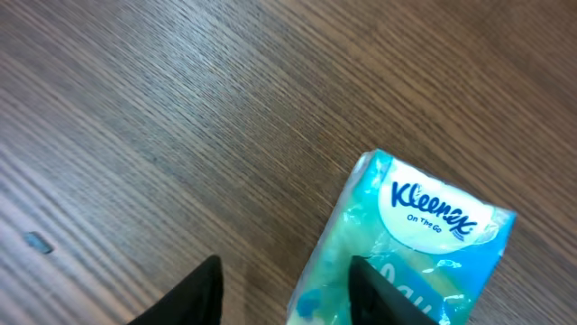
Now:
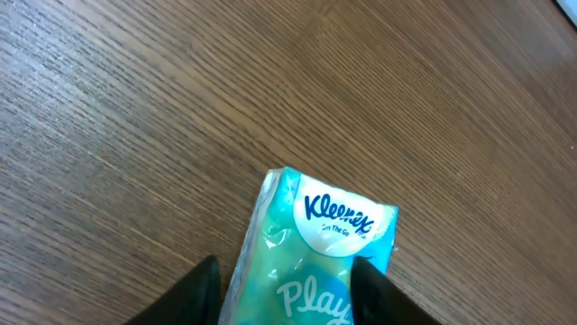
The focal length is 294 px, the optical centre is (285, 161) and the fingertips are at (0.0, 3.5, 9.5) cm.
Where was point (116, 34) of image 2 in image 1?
[313, 21]
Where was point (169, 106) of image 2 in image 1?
[353, 85]
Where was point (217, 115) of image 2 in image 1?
[396, 95]
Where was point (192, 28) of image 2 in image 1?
[378, 11]
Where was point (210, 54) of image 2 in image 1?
[394, 36]
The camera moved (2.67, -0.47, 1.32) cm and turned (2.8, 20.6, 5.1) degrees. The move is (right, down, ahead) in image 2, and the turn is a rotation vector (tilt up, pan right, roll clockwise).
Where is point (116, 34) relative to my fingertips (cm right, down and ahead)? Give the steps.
Same point in image 1: (313, 21)
Lens distortion: small
With the camera's turn undone = (313, 21) rotated by (-2.8, -20.6, -5.1) degrees = (194, 36)
Disparity in x = 194 − 116 = 78 px
Pixels from centre = 194 − 285 = -91 px
Depth = (focal length × move right − pixels from centre × move ahead) / disparity = (294 × 2.67 − (-91) × 1.32) / 78 = (784.98 − (-120.12)) / 78 = 905.1 / 78 = 11.6 cm
Right of the camera ≈ -6.8 cm
Down from the camera ≈ -5.1 cm
Offset = (right, down, depth) − fingertips = (-6.8, -5.1, 11.6) − (0.0, 3.5, 9.5) = (-6.8, -8.6, 2.1) cm
Would closing now pinch that exact spot? no
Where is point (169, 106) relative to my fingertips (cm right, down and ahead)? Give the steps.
Same point in image 1: (353, 85)
Lens distortion: small
With the camera's turn undone = (353, 85) rotated by (-2.8, -20.6, -5.1) degrees = (240, 100)
Disparity in x = 240 − 169 = 71 px
Pixels from centre = 240 − 285 = -45 px
Depth = (focal length × move right − pixels from centre × move ahead) / disparity = (294 × 2.67 − (-45) × 1.32) / 71 = (784.98 − (-59.4)) / 71 = 844.38 / 71 = 11.9 cm
Right of the camera = (x − centre x) × depth / focal length = (169 − 285) × 11.9 / 294 = -4.7 cm
Down from the camera = (y − centre y) × depth / focal length = (106 − 161) × 11.9 / 294 = -2.2 cm
Offset = (right, down, depth) − fingertips = (-4.7, -2.2, 11.9) − (0.0, 3.5, 9.5) = (-4.7, -5.7, 2.4) cm
Would closing now pinch that exact spot? no
